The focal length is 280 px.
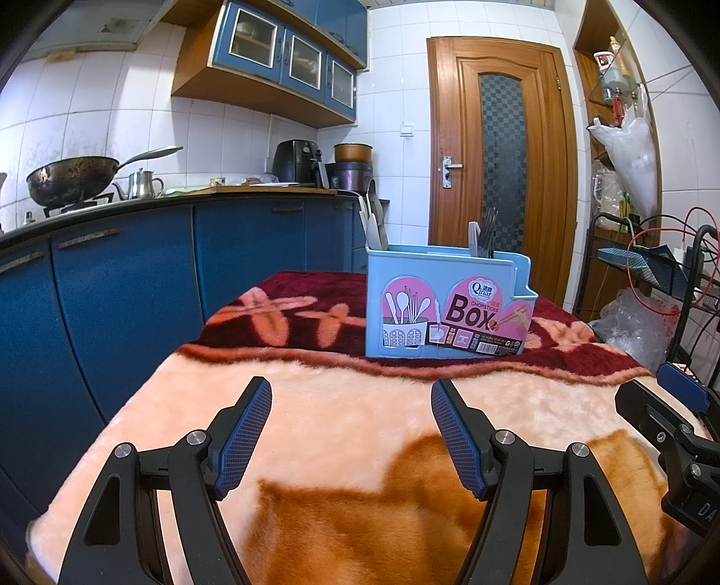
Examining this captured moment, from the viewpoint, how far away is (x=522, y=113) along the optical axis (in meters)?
1.02

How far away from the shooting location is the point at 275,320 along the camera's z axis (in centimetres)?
34.2

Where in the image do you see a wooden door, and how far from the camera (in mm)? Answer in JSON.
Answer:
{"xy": [500, 166], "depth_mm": 1187}

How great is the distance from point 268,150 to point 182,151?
0.54 metres

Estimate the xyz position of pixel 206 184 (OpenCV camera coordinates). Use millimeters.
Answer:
(-669, -564, 1048)

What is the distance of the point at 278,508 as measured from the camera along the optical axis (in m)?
0.12

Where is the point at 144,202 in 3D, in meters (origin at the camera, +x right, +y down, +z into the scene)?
(-0.451, -0.227, 0.440)

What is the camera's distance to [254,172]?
1.28 m

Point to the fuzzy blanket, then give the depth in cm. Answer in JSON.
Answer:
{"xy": [351, 404], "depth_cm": 20.1}

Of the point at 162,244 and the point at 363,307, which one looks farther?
the point at 162,244

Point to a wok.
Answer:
(73, 178)

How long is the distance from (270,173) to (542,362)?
155.3cm

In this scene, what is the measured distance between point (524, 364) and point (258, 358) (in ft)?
0.90

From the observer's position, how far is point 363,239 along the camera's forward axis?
4.748ft

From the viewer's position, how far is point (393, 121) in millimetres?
1401

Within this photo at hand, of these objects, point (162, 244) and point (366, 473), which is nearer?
point (366, 473)

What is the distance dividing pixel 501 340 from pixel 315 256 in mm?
923

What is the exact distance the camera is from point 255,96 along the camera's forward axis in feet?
3.17

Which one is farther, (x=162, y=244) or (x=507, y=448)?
(x=162, y=244)

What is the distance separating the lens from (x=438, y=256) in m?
0.24
